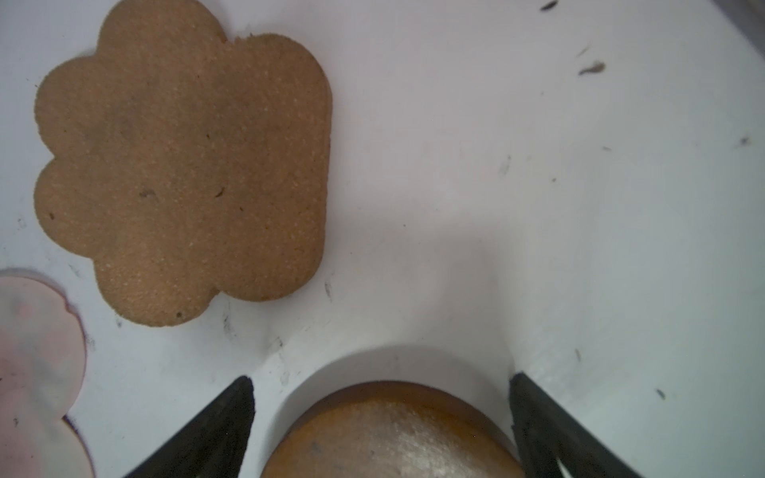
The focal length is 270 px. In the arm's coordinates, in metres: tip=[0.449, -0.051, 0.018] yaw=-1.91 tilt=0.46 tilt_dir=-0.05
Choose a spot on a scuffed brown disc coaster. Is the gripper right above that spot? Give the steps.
Scuffed brown disc coaster: at (383, 429)
Where the gripper would land: (381, 389)
Error right in the picture ~ 0.001 m
Error up in the picture ~ -0.012 m
Picture right, in the arm's axes = (cos(yaw), sin(yaw)) = (cos(-1.91), sin(-1.91)) = (-0.333, -0.943)
Picture up, in the arm's axes = (-sin(yaw), cos(yaw)) = (0.943, -0.333)
Move = error right * picture right + error up * picture up = 0.001 * (-0.333, -0.943) + (-0.012) * (0.943, -0.333) = (-0.012, 0.003) m
Goal = tip + move = (0.449, -0.051) + (-0.012, 0.003) = (0.437, -0.048) m
Length of the move = sqrt((-0.012)**2 + 0.003**2) = 0.012 m
Lined up (within 0.02 m)? 0.012 < 0.02, so yes
